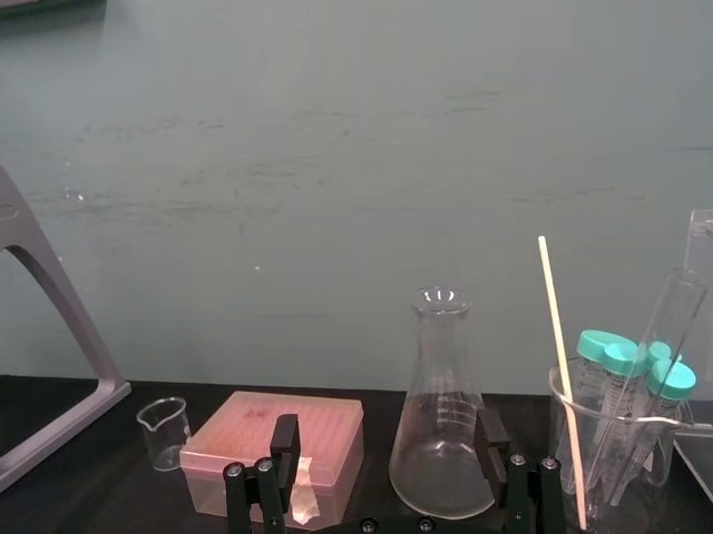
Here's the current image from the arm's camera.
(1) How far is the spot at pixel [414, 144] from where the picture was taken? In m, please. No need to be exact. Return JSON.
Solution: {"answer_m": 0.62}
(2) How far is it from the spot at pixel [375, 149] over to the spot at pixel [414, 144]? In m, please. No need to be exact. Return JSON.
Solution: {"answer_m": 0.06}
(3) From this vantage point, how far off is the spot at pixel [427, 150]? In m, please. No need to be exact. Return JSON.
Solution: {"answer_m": 0.62}
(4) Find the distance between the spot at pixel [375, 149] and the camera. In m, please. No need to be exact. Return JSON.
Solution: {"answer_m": 0.64}
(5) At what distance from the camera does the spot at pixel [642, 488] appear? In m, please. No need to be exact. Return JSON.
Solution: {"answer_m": 0.26}
